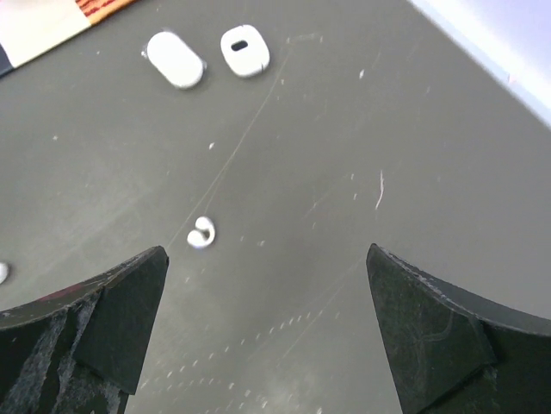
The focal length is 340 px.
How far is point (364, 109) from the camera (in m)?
0.37
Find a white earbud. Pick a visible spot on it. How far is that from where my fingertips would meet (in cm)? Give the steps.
Where the fingertips would meet: at (266, 255), depth ~ 14.9 cm
White earbud: at (200, 237), depth ~ 31.7 cm
Forward = object depth - fingertip depth = 31.7 - 14.9 = 16.8 cm
Right of the fingertips ~ -6.7 cm
Down from the fingertips ~ 0.6 cm
Total distance = sqrt(forward**2 + right**2 + down**2) = sqrt(16.8**2 + (-6.7)**2 + 0.6**2) = 18.1 cm
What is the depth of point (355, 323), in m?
0.31
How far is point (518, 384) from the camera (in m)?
0.06
